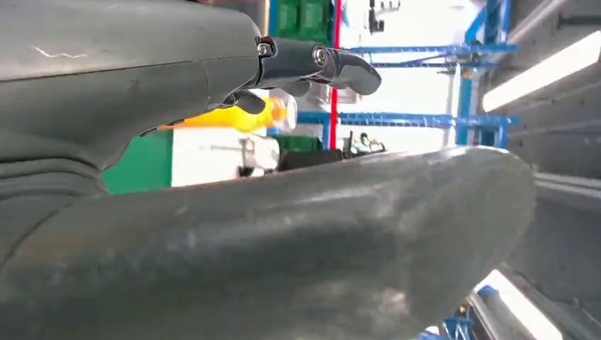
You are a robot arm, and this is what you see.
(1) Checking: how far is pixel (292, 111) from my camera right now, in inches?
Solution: 18.3
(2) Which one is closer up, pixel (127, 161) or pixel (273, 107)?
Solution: pixel (273, 107)
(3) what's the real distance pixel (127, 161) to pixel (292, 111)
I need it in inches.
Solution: 11.8
